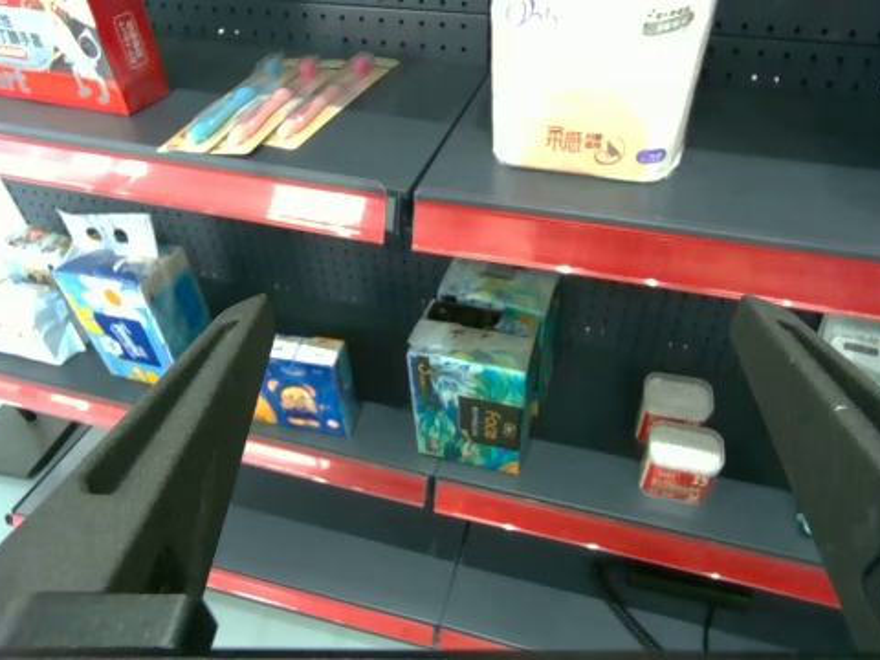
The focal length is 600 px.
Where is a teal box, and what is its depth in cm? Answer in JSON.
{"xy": [134, 296], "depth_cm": 71.1}
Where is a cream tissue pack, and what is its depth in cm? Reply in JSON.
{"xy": [594, 61], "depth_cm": 44.1}
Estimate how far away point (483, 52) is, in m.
0.663
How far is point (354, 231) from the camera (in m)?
0.494
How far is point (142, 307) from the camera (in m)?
0.721
